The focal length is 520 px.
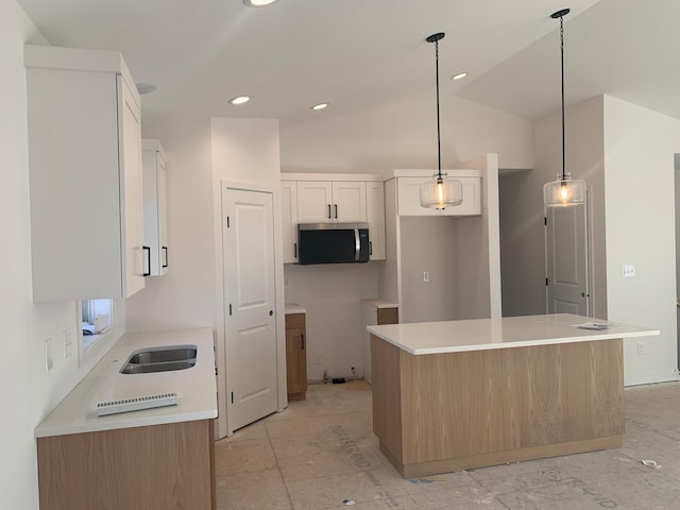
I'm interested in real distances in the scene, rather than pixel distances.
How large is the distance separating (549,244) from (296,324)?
9.91 feet

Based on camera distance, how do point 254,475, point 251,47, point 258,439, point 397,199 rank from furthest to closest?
point 397,199
point 258,439
point 254,475
point 251,47

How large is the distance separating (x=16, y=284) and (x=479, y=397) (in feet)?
8.98

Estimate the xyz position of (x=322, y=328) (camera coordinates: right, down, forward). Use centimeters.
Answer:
(-19, 81, 573)

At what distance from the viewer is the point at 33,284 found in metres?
1.93

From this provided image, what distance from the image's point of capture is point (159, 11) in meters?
2.05

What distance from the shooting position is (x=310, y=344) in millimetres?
5707

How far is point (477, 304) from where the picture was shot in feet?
18.1

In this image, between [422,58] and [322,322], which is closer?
[422,58]

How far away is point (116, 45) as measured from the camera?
2322 millimetres

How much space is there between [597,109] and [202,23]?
4.28m

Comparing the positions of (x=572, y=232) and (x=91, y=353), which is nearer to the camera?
(x=91, y=353)

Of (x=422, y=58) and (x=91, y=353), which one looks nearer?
(x=91, y=353)

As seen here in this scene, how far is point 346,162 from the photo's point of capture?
573 centimetres

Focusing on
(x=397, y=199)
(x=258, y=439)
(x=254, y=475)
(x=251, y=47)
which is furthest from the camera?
(x=397, y=199)

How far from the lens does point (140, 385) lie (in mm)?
2531

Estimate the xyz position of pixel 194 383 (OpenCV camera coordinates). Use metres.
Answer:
(-0.70, 0.62, 2.52)

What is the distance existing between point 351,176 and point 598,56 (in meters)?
2.49

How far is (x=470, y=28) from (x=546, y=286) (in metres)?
3.51

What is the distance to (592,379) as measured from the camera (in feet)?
11.9

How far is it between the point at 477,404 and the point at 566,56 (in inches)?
124

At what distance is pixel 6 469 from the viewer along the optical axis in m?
1.63

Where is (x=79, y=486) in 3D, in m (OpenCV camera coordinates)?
(-1.00, 0.88, 1.99)
